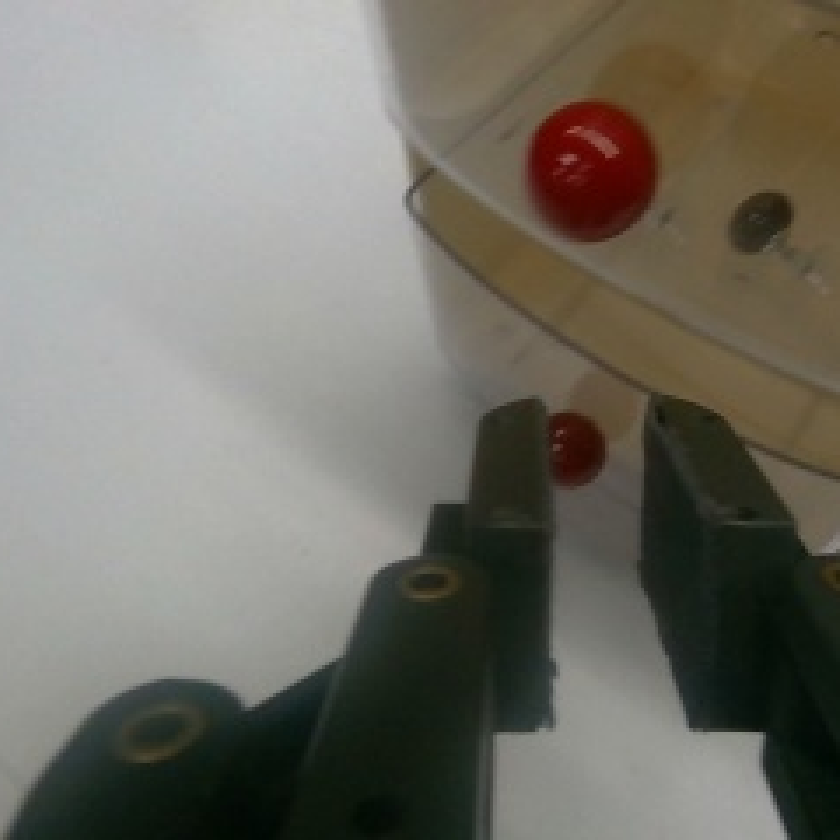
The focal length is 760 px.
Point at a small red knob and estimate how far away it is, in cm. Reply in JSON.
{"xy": [575, 449], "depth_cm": 16.7}
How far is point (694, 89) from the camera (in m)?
0.272
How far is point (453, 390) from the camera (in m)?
0.243
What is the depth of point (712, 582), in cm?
7.5
